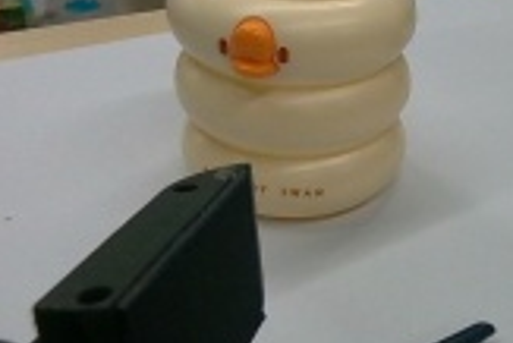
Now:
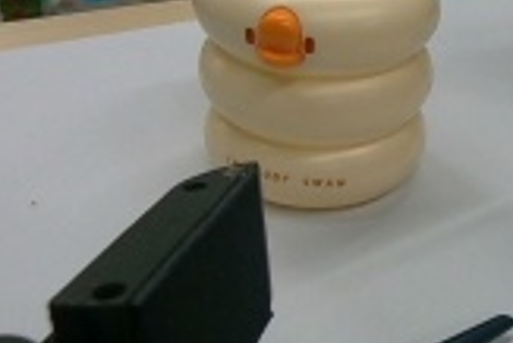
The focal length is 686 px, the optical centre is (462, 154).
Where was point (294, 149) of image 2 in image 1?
[271, 159]
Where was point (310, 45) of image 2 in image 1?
[284, 55]
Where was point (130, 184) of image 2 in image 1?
[108, 197]
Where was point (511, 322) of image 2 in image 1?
[490, 329]
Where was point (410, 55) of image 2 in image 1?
[387, 63]
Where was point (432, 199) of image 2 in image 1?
[413, 207]
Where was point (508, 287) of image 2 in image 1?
[491, 293]
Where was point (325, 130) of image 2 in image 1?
[303, 140]
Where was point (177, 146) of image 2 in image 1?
[154, 158]
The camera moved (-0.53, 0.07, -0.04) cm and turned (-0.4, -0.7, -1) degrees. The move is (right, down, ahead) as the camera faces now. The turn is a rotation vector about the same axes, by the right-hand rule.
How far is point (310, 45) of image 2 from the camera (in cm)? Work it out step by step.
In image 1: (284, 55)
Lens distortion: small
Without the rotation = (284, 55) rotated by (0.4, 0.7, 1) degrees = (295, 47)
Disparity in x = 295 - 310 = -15 px
Pixels from centre = 295 - 462 = -167 px
Depth = (focal length × move right - pixels from centre × move ahead) / disparity = (686 × (-0.53) - (-167) × (-0.04)) / (-15) = (-363.58 - 6.68) / (-15) = -370.26 / (-15) = 24.7 cm
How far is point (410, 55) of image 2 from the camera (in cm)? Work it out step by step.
In image 1: (387, 63)
Lens distortion: small
Without the rotation = (387, 63) rotated by (0.4, 0.7, 1) degrees = (397, 57)
Disparity in x = 397 - 410 = -13 px
Pixels from centre = 397 - 462 = -65 px
Depth = (focal length × move right - pixels from centre × move ahead) / disparity = (686 × (-0.53) - (-65) × (-0.04)) / (-13) = (-363.58 - 2.6) / (-13) = -366.18 / (-13) = 28.2 cm
